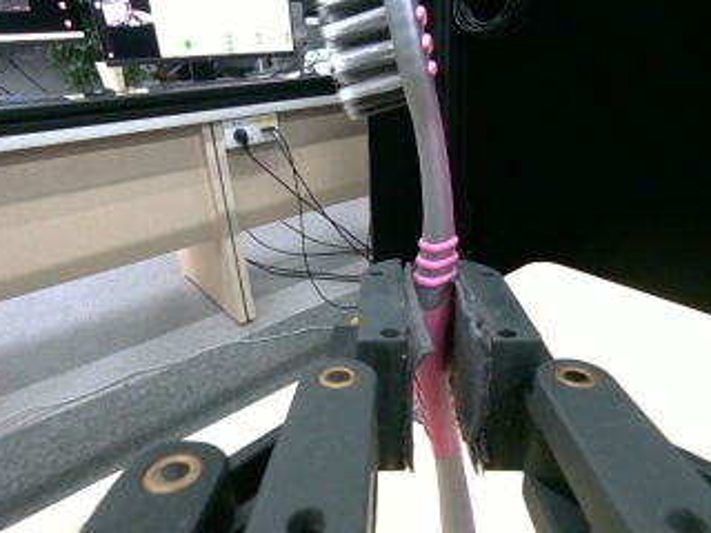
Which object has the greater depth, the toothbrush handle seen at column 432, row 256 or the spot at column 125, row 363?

The spot at column 125, row 363 is further away.

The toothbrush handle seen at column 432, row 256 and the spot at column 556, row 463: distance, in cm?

Best guess: 4 cm.

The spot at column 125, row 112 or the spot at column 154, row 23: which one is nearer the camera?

Pretty sure it's the spot at column 125, row 112.

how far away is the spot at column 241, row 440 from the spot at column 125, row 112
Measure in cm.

~72 cm

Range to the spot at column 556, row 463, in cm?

Close to 7 cm.

